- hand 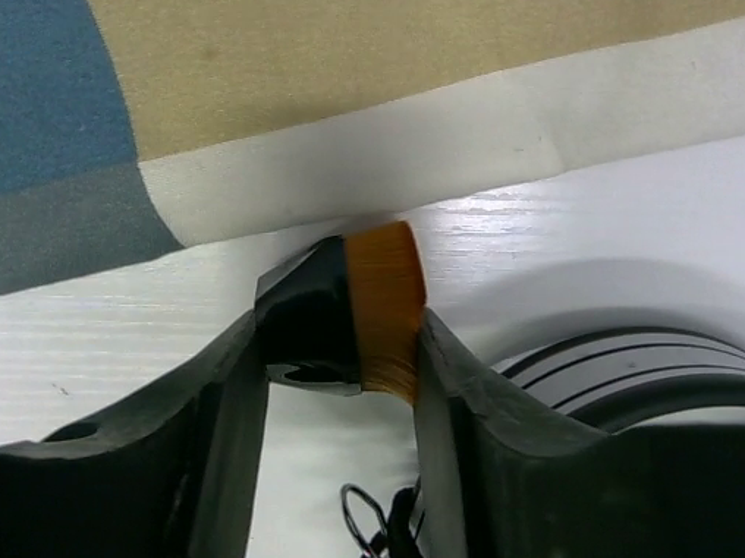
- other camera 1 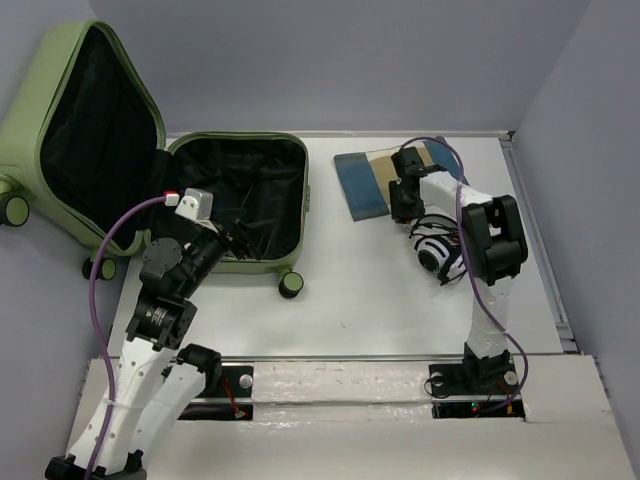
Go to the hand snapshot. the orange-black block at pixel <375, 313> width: 3.6 centimeters
